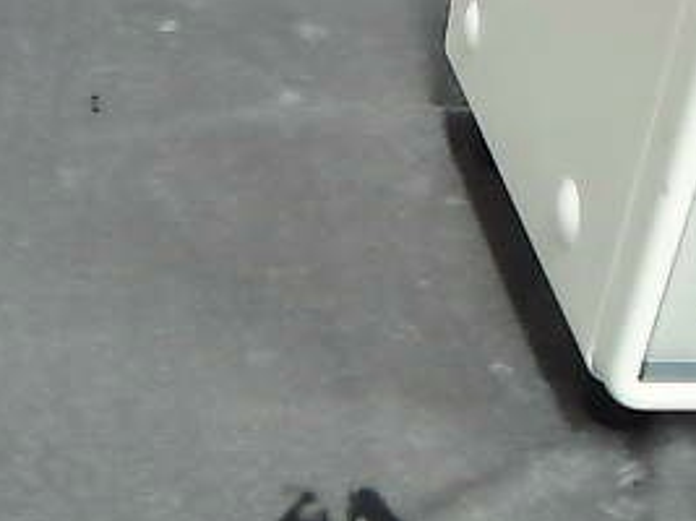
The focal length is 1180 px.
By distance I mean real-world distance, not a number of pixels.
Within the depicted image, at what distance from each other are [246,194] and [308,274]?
0.170ft

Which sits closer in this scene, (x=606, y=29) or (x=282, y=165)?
(x=606, y=29)

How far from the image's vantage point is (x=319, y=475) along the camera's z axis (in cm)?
29.6

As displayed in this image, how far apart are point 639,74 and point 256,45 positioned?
0.889 feet

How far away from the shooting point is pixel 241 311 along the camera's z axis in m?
0.35

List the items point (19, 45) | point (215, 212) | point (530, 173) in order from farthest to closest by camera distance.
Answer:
1. point (19, 45)
2. point (215, 212)
3. point (530, 173)

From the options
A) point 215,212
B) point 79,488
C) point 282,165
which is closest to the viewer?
point 79,488

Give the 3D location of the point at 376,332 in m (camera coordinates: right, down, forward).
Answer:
(0.008, 0.021, 0.348)

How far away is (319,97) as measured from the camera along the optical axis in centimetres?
47.6

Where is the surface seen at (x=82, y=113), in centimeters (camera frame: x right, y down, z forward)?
(-10.0, -5.6, 44.4)

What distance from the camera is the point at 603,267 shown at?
290 millimetres

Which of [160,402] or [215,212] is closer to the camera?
[160,402]

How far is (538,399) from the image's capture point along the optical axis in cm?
33.0

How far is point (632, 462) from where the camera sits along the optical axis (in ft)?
1.02

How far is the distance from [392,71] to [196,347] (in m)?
0.21

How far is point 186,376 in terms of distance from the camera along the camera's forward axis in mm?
322

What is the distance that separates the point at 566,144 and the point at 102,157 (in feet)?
0.58

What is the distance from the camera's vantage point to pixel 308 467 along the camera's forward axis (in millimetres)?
298

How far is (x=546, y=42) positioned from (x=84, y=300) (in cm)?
15.3

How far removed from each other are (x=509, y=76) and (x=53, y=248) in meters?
0.15

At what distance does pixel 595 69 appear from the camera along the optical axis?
0.976 ft

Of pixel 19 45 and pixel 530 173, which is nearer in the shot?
pixel 530 173

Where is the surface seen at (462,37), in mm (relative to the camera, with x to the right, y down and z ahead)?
(42, -82, 431)
